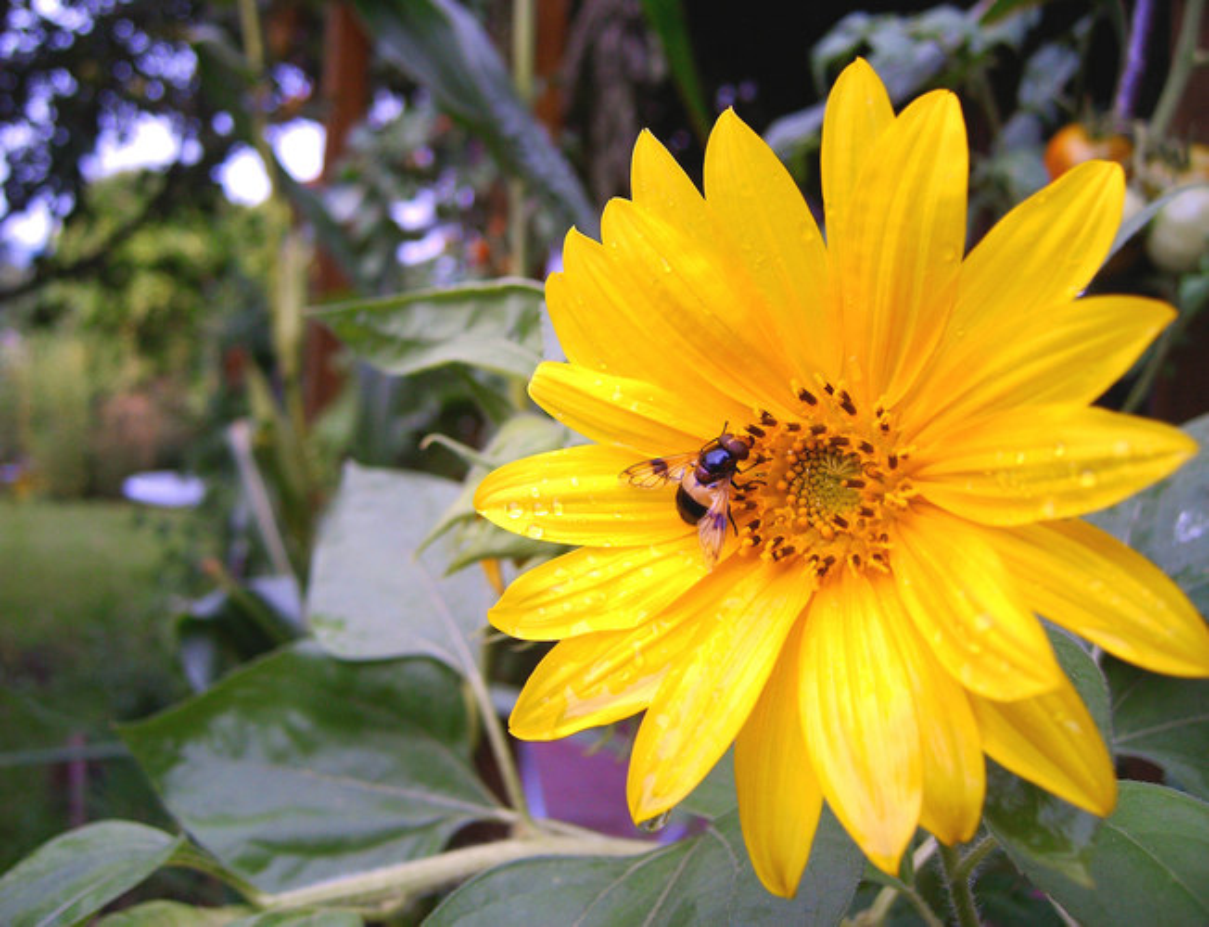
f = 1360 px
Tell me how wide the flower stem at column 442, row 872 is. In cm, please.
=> 0.6 cm
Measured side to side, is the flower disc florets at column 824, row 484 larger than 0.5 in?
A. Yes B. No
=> A.
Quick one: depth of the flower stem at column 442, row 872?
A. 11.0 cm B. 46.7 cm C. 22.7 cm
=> C.
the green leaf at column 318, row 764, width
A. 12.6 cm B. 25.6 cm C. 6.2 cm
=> C.
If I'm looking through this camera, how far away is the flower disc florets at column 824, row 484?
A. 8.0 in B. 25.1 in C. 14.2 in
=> A.
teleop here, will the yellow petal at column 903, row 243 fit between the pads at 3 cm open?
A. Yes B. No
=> A.
